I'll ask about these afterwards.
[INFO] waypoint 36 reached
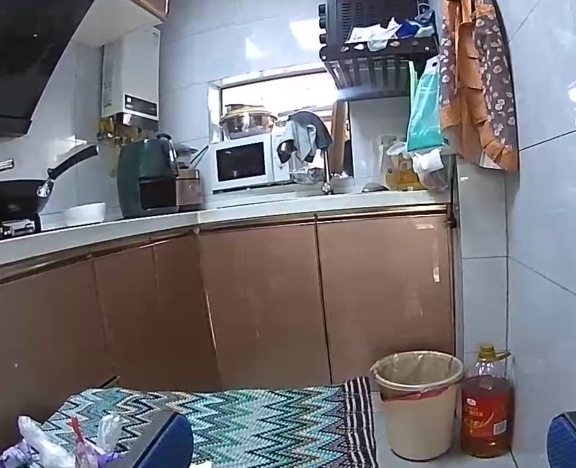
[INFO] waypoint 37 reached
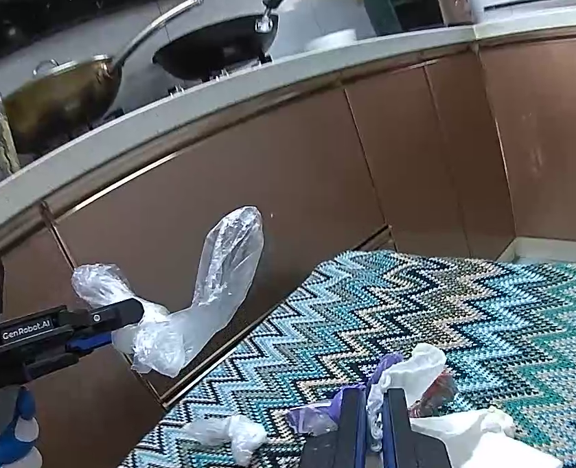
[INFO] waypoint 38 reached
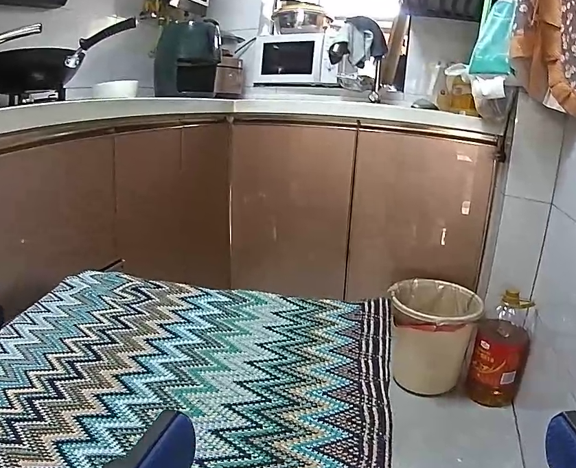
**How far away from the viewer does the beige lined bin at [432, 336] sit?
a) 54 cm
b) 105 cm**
b

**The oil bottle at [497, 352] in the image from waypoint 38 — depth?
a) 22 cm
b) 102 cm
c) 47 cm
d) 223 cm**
b

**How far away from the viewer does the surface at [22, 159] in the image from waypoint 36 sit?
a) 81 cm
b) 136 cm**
b

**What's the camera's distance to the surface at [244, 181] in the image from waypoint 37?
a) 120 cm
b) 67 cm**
b

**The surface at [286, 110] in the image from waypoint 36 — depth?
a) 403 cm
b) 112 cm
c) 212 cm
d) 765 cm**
c

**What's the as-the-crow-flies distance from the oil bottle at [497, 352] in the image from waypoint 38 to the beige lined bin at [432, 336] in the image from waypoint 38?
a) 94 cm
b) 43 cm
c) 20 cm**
c

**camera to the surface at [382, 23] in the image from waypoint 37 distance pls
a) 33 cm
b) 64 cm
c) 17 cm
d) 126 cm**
d

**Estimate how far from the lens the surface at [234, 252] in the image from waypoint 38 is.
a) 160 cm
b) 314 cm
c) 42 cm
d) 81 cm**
a

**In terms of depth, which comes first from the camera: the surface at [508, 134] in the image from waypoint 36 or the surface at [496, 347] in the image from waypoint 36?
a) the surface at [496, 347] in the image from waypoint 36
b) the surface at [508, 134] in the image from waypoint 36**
b

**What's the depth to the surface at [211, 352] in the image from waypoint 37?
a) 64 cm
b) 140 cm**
a

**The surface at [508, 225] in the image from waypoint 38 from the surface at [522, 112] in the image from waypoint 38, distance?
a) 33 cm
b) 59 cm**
a

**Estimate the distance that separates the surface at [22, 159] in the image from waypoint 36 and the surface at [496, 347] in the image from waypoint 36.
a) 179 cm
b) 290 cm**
a

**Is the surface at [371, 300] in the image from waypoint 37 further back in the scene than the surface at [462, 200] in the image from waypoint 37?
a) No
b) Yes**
a

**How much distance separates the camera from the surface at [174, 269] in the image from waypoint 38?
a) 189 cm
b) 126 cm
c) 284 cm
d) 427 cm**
b

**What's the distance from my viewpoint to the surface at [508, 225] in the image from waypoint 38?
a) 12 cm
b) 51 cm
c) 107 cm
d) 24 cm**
c

